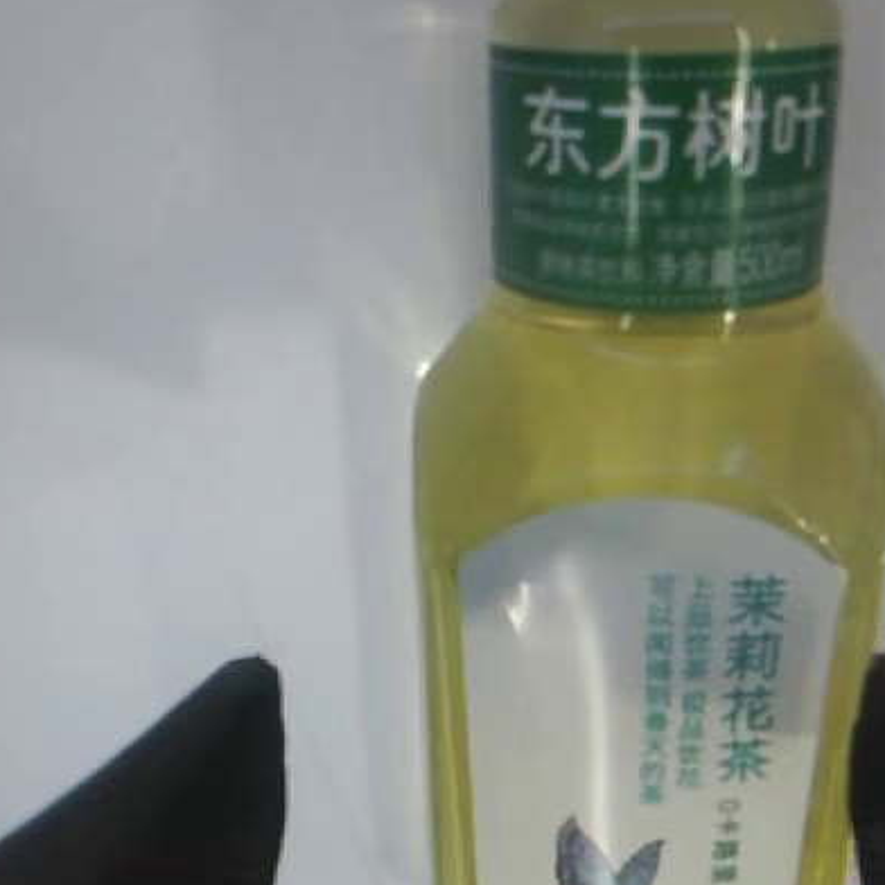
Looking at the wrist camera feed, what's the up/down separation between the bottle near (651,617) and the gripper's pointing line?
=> Up: 10 mm
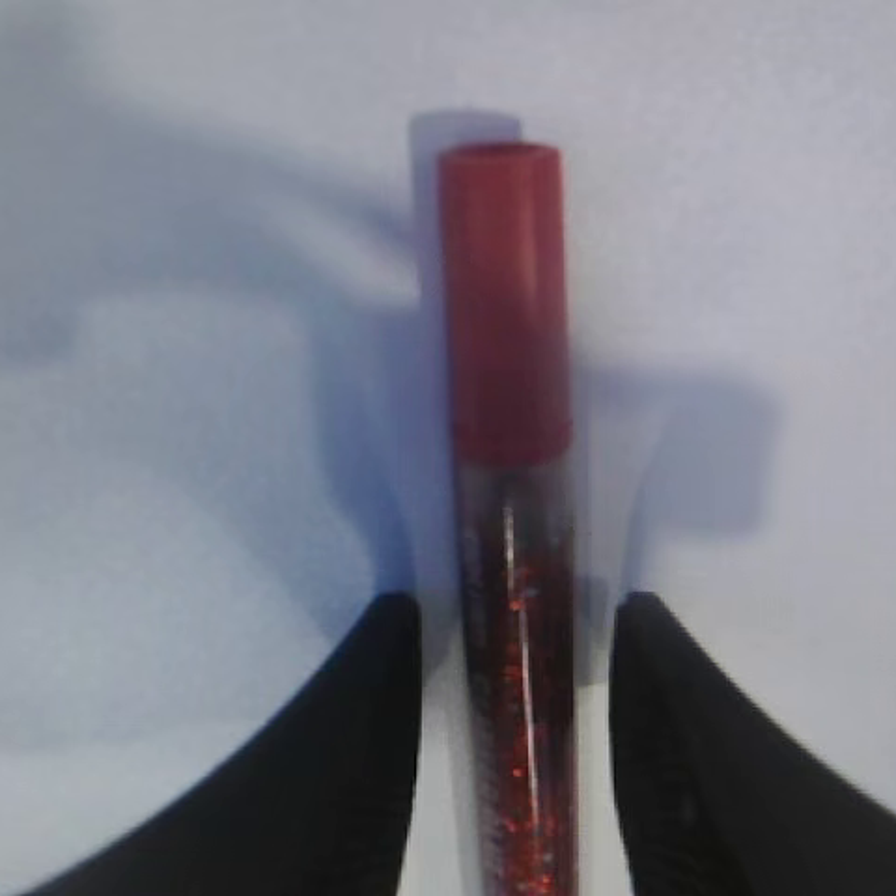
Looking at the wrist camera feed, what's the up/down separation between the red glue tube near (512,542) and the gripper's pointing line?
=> Up: 23 mm
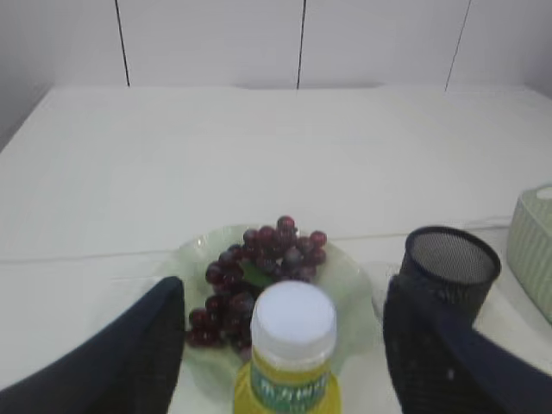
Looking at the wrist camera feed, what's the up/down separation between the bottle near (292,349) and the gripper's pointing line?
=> Down: 59 mm
